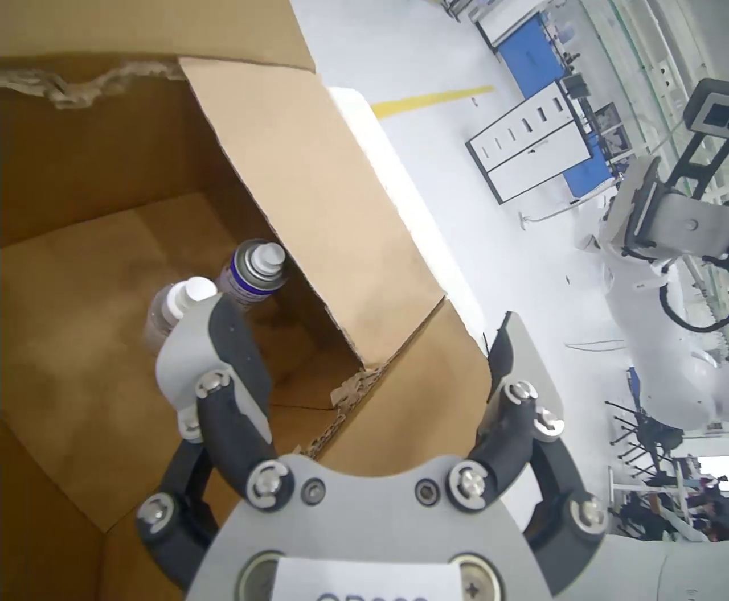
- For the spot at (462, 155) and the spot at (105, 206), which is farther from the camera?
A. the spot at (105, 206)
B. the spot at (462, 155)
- B. the spot at (462, 155)
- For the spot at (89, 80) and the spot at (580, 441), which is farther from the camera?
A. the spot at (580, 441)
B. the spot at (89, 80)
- A. the spot at (580, 441)
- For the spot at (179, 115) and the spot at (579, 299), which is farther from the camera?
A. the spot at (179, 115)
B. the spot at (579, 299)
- B. the spot at (579, 299)
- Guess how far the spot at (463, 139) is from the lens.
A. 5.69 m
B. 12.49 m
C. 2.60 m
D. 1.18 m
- C. 2.60 m
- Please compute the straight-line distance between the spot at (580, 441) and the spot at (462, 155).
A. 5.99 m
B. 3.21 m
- B. 3.21 m
